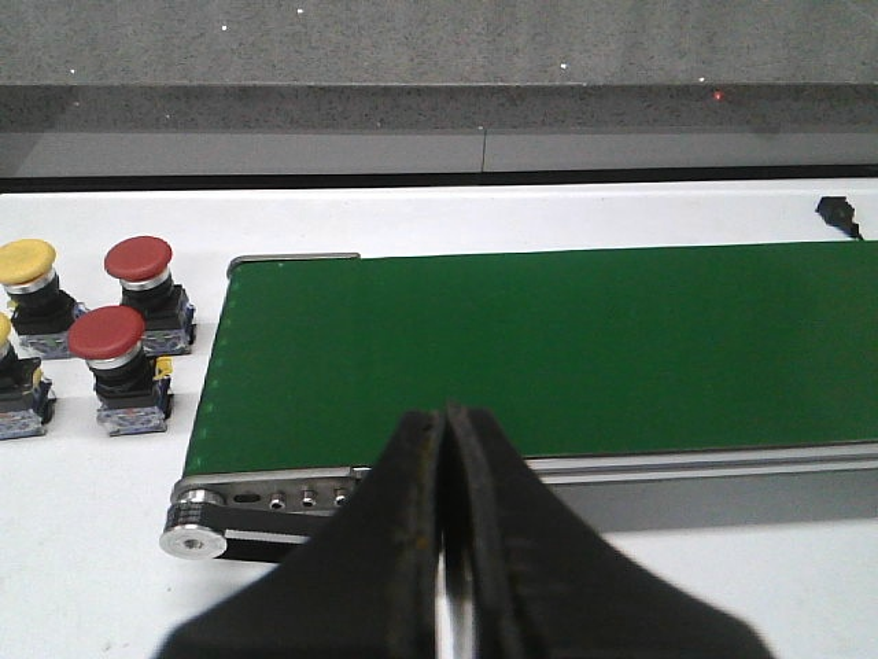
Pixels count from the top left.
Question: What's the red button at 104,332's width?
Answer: 36 mm

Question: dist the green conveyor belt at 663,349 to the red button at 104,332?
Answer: Best guess: 295 mm.

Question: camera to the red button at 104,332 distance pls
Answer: The camera is 355 mm from the red button at 104,332.

